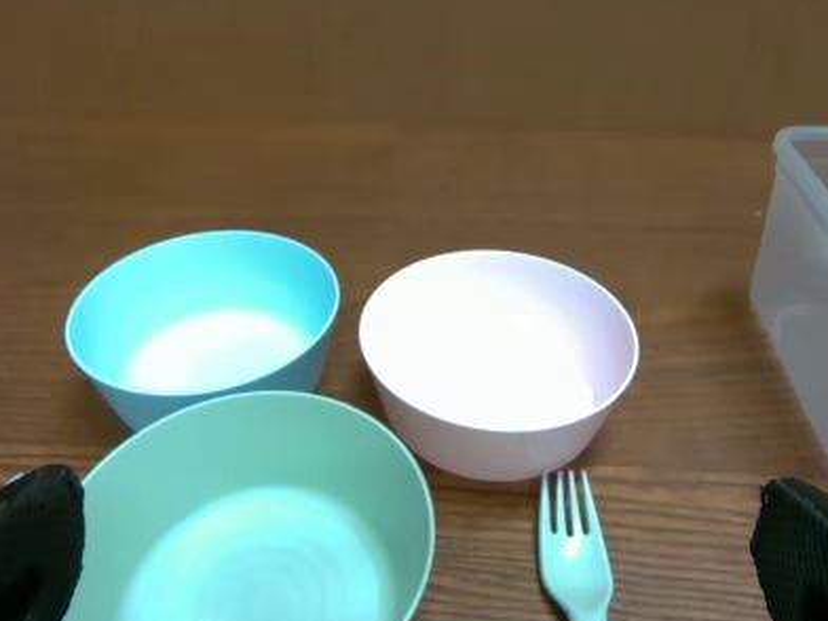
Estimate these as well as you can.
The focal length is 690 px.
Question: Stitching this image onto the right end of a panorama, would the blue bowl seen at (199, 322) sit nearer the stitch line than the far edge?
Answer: Yes.

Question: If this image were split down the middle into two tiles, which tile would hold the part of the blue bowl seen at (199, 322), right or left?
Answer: Left.

